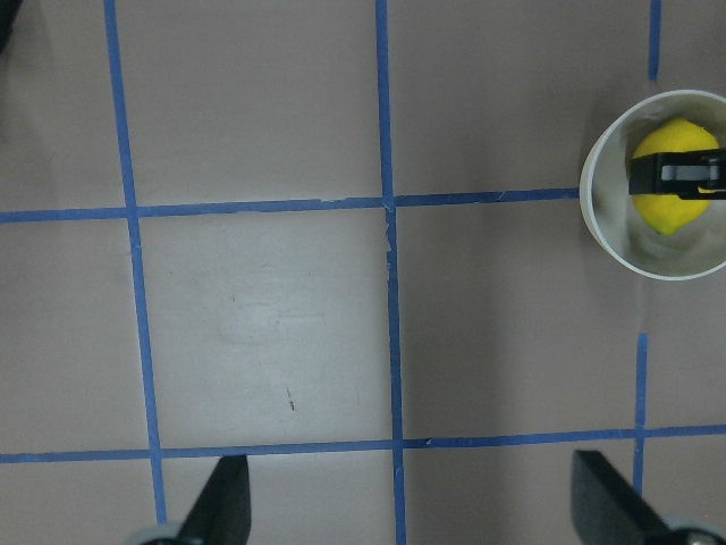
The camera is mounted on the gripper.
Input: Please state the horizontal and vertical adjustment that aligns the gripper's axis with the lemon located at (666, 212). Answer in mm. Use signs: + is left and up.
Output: -234, 77
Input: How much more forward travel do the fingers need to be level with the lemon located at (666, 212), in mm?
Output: 286
